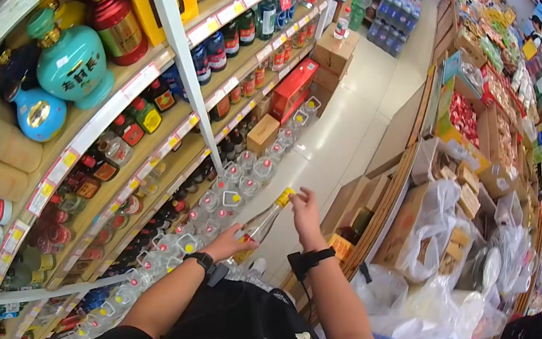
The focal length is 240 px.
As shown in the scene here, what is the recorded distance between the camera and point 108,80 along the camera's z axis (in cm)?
36.3

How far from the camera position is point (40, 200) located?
1.030 ft

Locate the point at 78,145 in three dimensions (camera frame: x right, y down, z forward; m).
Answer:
(-0.381, -0.044, 0.360)

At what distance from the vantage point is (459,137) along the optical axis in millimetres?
756

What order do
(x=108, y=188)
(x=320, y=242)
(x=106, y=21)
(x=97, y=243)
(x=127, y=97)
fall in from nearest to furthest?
1. (x=106, y=21)
2. (x=127, y=97)
3. (x=320, y=242)
4. (x=108, y=188)
5. (x=97, y=243)

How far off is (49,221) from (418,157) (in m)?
1.355

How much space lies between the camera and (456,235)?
74.2cm

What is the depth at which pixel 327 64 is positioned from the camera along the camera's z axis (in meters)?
1.279

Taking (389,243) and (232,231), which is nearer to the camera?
(232,231)

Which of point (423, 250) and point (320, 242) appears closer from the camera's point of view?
point (320, 242)

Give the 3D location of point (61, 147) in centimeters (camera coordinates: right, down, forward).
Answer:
(-41.4, -3.9, 33.8)

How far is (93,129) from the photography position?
375 millimetres

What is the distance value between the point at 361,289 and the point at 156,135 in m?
0.872

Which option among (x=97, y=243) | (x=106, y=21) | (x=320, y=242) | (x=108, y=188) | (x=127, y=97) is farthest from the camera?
(x=97, y=243)

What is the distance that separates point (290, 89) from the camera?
125.5cm

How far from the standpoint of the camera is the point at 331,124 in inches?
119.41

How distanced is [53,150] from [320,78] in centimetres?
145.4

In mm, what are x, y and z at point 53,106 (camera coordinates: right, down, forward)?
(-393, -112, 287)

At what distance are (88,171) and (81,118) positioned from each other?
248 millimetres

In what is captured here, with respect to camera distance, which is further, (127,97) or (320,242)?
(320,242)

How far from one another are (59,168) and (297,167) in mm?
1649

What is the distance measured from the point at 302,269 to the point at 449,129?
0.803 meters

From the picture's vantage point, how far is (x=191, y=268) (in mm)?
487
